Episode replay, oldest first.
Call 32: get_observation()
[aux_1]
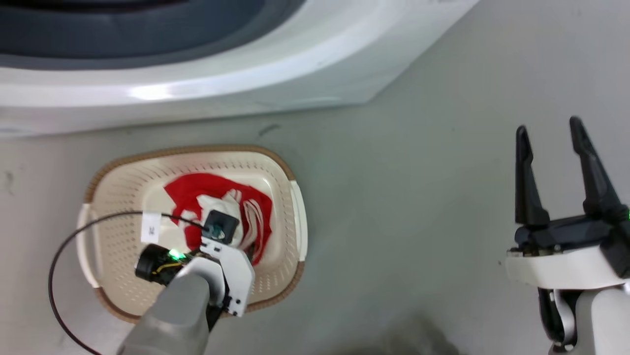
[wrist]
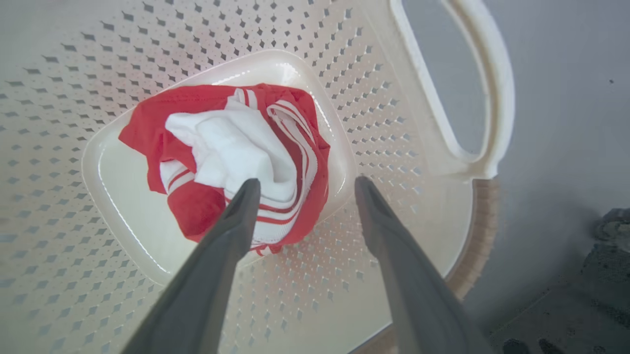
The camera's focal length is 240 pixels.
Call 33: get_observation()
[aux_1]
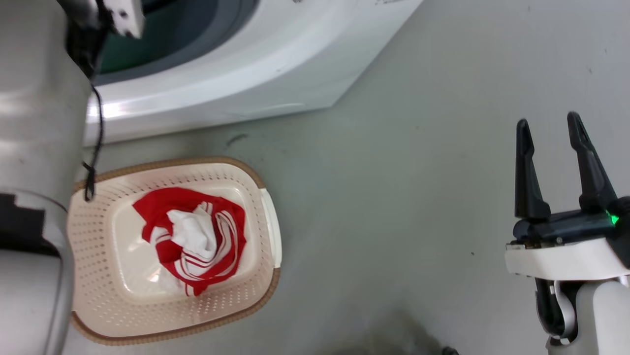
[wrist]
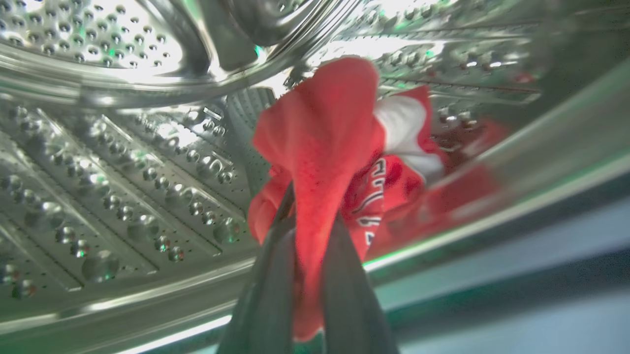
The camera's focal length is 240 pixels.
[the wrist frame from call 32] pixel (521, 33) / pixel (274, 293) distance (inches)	15.8
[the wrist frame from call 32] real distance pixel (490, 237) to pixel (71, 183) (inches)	12.4
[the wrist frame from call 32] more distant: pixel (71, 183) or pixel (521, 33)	pixel (521, 33)
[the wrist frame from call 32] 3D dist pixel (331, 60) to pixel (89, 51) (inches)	6.9
